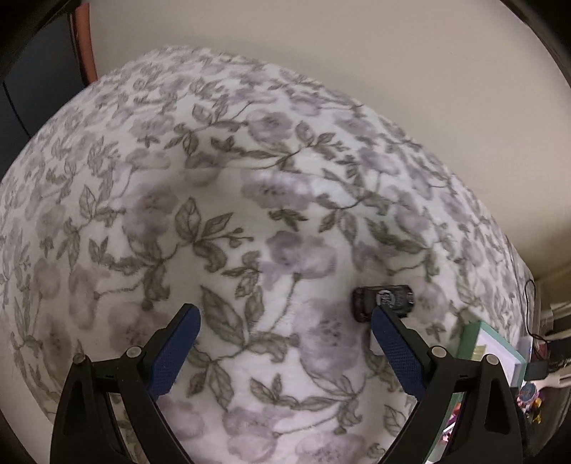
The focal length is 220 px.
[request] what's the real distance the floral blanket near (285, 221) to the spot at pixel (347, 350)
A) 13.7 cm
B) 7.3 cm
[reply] A
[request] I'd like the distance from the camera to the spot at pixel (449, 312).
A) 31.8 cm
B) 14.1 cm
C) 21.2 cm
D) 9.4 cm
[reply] C
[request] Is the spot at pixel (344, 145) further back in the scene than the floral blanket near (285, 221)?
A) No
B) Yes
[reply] B
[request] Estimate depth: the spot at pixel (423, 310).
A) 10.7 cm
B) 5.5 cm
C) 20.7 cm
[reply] C
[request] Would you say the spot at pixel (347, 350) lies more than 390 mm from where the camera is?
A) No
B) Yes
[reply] A
